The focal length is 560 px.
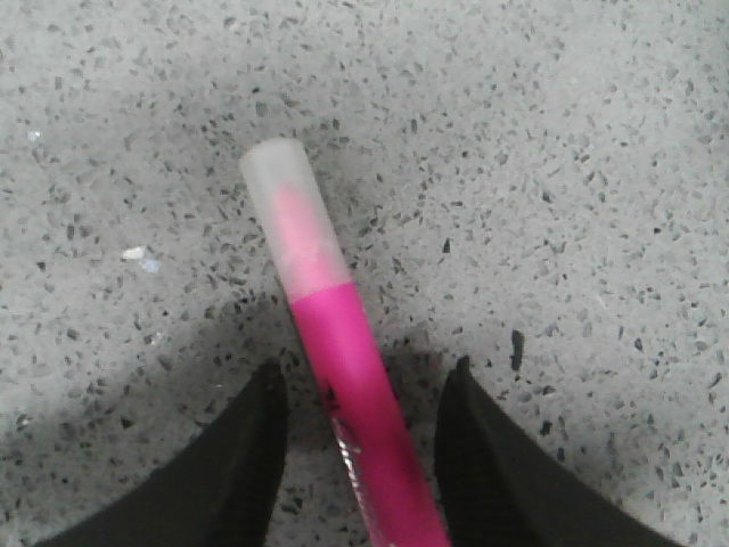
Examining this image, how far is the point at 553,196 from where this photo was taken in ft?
0.471

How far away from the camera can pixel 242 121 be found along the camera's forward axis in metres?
0.137

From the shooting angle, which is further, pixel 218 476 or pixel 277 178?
pixel 277 178

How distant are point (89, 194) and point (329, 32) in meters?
0.070

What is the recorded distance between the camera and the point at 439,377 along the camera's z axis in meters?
0.134

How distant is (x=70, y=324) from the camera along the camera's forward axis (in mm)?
126

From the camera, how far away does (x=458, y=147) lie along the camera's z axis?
0.143 metres

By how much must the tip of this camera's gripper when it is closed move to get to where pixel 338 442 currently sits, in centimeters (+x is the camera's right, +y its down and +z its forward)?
(-0.5, 0.8, 0.6)

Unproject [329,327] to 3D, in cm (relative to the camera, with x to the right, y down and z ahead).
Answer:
(-0.8, 1.6, 11.9)

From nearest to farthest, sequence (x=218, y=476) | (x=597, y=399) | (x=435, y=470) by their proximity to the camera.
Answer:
(x=218, y=476)
(x=435, y=470)
(x=597, y=399)

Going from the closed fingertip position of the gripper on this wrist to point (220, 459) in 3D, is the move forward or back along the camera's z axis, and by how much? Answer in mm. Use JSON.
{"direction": "back", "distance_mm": 38}

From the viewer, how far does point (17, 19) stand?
0.440 ft

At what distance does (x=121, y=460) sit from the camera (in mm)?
123

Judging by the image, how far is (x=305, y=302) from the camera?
121mm

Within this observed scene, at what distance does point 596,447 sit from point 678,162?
0.076 metres

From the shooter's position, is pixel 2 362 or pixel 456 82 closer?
pixel 2 362

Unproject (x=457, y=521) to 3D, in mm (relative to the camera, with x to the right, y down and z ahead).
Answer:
(16, 48, 100)

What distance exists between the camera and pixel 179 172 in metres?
0.134

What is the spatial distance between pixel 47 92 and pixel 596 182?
0.136 metres

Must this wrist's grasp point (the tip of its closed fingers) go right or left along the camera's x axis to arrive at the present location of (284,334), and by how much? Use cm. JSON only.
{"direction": "left", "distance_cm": 1.9}

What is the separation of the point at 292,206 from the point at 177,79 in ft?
0.148

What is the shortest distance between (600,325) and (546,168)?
4.2 centimetres

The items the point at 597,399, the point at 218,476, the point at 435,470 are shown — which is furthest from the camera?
the point at 597,399

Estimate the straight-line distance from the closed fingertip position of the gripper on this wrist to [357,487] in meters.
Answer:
0.017

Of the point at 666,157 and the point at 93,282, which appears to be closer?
the point at 93,282

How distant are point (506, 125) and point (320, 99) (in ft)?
0.157

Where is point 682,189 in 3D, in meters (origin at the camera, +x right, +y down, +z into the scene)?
(0.083, -0.016, 0.148)
